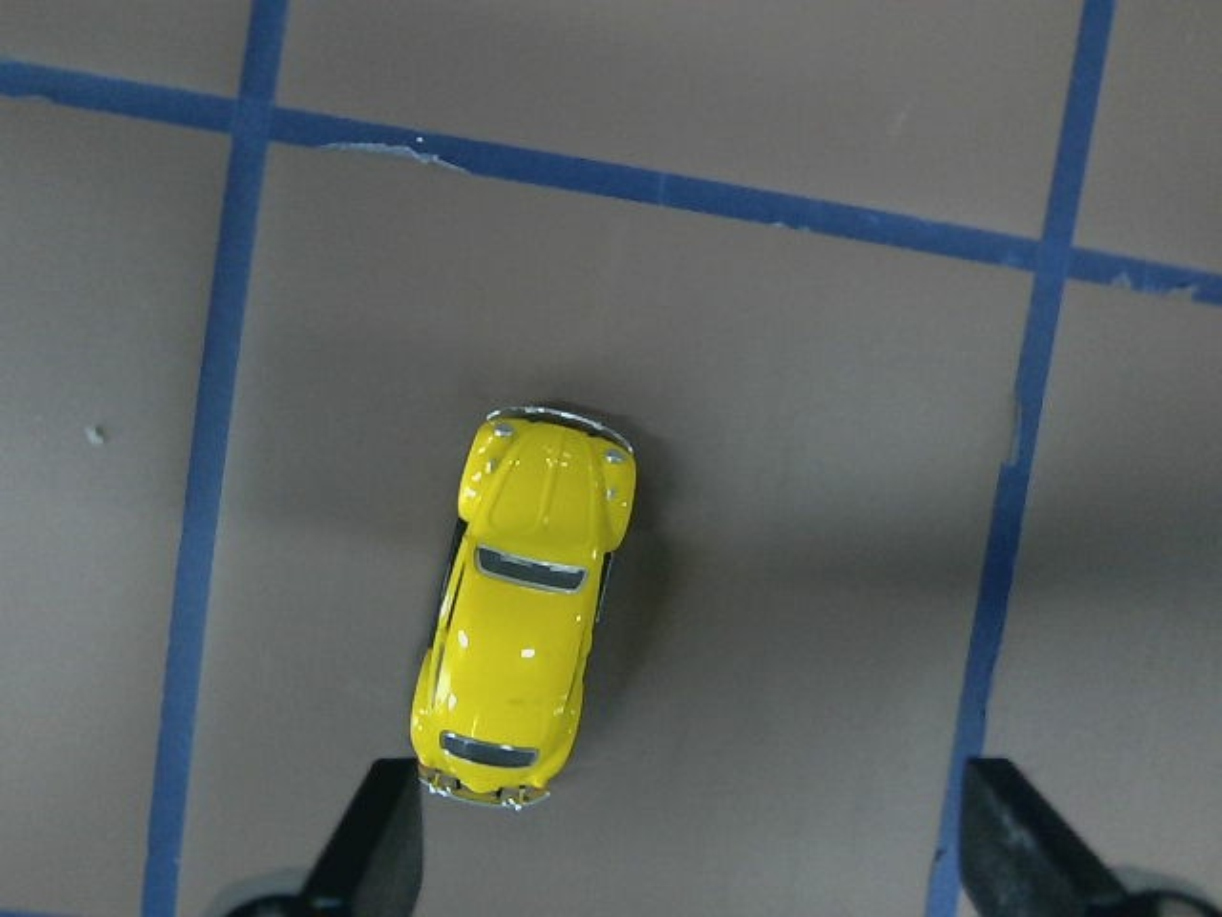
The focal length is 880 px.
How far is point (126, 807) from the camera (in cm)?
24.4
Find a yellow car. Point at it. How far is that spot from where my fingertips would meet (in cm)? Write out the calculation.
Where the fingertips would meet: pixel (684, 778), depth ≈ 16.0 cm
Yellow car: pixel (548, 476), depth ≈ 22.4 cm
Ahead = object depth - fingertip depth = 22.4 - 16.0 = 6.4 cm
Right of the fingertips ≈ -3.0 cm
Down from the fingertips ≈ -5.3 cm
Distance = sqrt(ahead^2 + right^2 + down^2) = sqrt(6.4^2 + (-3.0)^2 + (-5.3)^2) = 8.8 cm
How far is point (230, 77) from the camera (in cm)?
23.3
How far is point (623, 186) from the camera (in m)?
0.243
